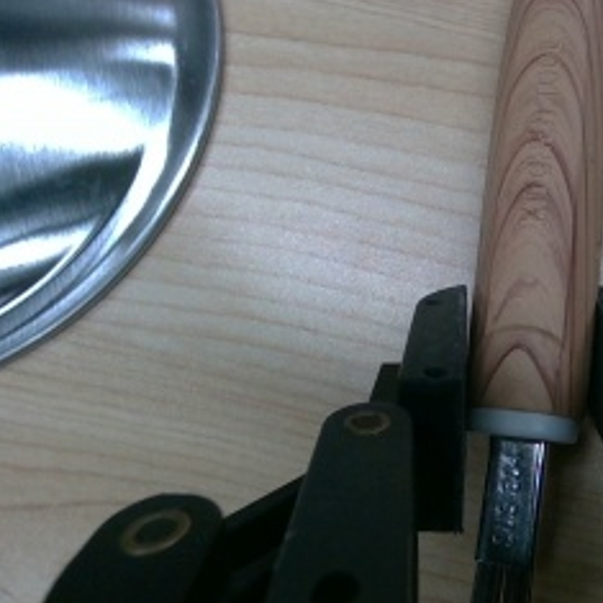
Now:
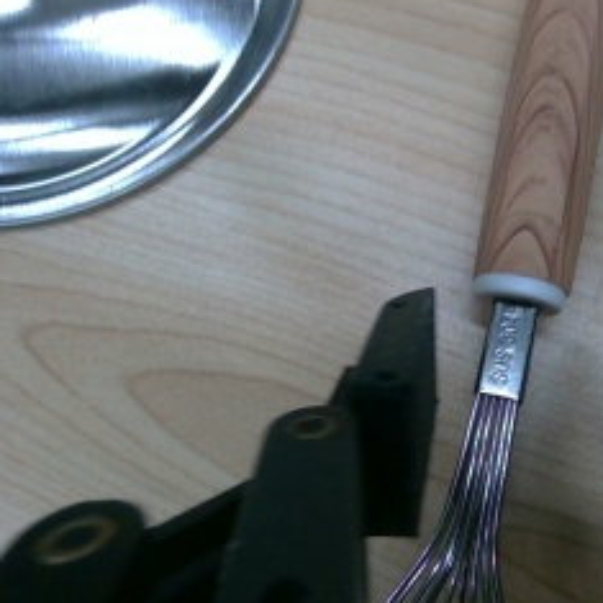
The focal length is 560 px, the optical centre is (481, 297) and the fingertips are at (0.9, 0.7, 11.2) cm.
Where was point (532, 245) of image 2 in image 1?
[528, 368]
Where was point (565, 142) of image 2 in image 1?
[559, 228]
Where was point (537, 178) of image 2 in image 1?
[527, 280]
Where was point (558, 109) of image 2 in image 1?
[546, 185]
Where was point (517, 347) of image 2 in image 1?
[524, 492]
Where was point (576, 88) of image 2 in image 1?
[566, 155]
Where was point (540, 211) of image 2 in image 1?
[534, 323]
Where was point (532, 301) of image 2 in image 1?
[535, 438]
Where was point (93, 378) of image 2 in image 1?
[24, 569]
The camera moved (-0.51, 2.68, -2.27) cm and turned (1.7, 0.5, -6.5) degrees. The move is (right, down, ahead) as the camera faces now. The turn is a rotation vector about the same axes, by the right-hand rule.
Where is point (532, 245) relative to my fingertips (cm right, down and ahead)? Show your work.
Match in image 1: (528, 368)
Lens distortion: small
Without the rotation = (528, 368) rotated by (-1.7, -0.5, 6.5) degrees = (514, 389)
Disparity in y = 389 - 245 = 144 px
Pixels from centre = 389 - 297 = 92 px
Depth = (focal length × move down - pixels from centre × move ahead) / disparity = (560 × 2.68 - 92 × (-2.27)) / 144 = (1500.8 - (-208.84)) / 144 = 1709.64 / 144 = 11.9 cm
Right of the camera = (x - centre x) × depth / focal length = (532 - 481) × 11.9 / 560 = 1.1 cm
Down from the camera = (y - centre y) × depth / focal length = (245 - 297) × 11.9 / 560 = -1.1 cm
From the fingertips = (right, down, depth) - fingertips = (1.1, -1.1, 11.9) - (0.9, 0.7, 11.2) = (0.2, -1.8, 0.7) cm
Is that point where the fingertips would close? maybe
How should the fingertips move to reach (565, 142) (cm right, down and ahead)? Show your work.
Match in image 1: (559, 228)
Lens distortion: small
Without the rotation = (559, 228) rotated by (-1.7, -0.5, 6.5) degrees = (560, 254)
Disparity in y = 254 - 142 = 112 px
Pixels from centre = 254 - 297 = -43 px
Depth = (focal length × move down - pixels from centre × move ahead) / disparity = (560 × 2.68 - (-43) × (-2.27)) / 112 = (1500.8 - 97.61) / 112 = 1403.19 / 112 = 12.5 cm
Right of the camera = (x - centre x) × depth / focal length = (565 - 481) × 12.5 / 560 = 1.9 cm
Down from the camera = (y - centre y) × depth / focal length = (142 - 297) × 12.5 / 560 = -3.5 cm
From the fingertips = (right, down, depth) - fingertips = (1.9, -3.5, 12.5) - (0.9, 0.7, 11.2) = (1.0, -4.2, 1.3) cm
Is that point where the fingertips would close? no
